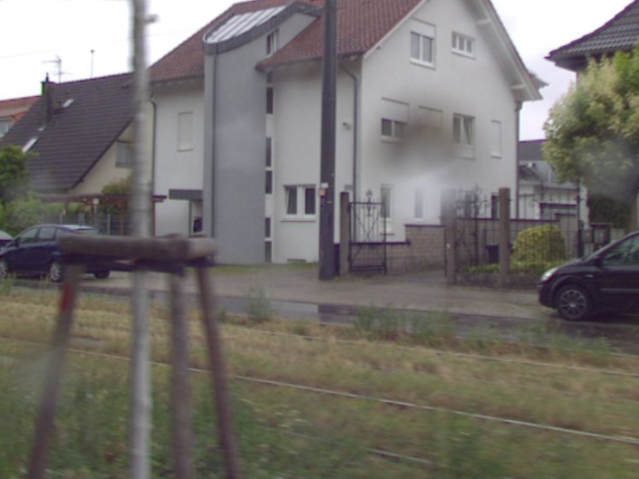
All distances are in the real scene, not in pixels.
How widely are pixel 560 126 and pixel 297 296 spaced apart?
26.0 ft

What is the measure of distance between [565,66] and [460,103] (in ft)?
23.2

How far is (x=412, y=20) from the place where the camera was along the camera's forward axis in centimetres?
3224

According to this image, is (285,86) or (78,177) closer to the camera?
(285,86)

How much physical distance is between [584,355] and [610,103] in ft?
39.5

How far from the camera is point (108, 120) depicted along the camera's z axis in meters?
42.8

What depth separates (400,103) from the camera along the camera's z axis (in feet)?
104

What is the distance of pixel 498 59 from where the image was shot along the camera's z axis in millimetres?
37198

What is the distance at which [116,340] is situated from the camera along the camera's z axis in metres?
11.2

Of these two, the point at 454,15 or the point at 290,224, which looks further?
the point at 454,15

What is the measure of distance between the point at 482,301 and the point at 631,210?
30.8 feet

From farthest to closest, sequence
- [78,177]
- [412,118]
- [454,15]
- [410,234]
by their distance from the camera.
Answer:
1. [78,177]
2. [454,15]
3. [412,118]
4. [410,234]

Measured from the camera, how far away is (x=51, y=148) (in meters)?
43.3

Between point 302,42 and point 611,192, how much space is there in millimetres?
12070

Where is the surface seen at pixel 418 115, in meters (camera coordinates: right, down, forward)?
(3.56, -4.37, 32.71)

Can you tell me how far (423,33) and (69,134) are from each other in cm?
1954

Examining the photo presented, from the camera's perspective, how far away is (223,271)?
2971 centimetres

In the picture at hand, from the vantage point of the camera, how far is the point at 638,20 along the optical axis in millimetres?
27403

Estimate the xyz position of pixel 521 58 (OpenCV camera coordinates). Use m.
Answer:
(8.23, -7.20, 37.08)

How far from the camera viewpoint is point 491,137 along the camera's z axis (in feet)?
121

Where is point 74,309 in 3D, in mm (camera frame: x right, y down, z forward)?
(-4331, 1192, 15847)

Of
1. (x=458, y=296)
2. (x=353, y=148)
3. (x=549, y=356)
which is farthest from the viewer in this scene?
(x=353, y=148)

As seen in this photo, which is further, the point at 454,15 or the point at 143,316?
the point at 454,15
